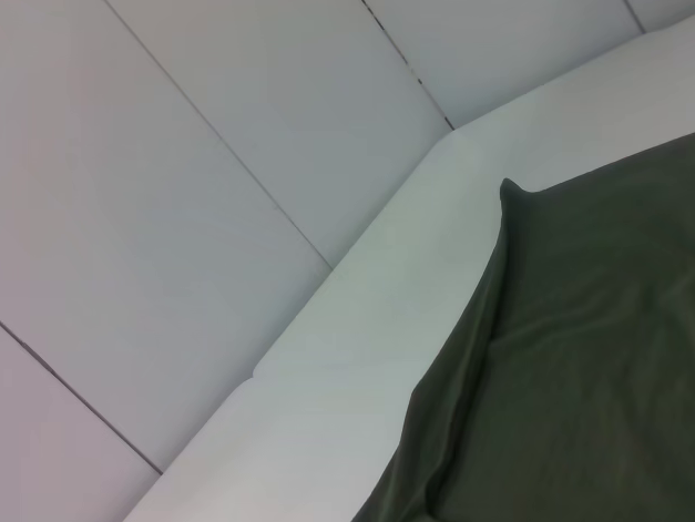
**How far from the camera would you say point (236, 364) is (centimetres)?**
94.7 centimeters or so.

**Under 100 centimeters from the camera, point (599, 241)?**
yes

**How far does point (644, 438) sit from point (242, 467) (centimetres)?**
My estimate is 43.6 centimeters.

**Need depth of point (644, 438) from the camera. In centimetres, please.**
Maybe 36.0 centimeters.

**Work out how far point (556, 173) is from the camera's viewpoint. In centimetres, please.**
Its depth is about 74.3 centimeters.

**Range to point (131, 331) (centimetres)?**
It's about 86.8 centimeters away.

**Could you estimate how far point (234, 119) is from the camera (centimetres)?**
About 100.0 centimeters from the camera.

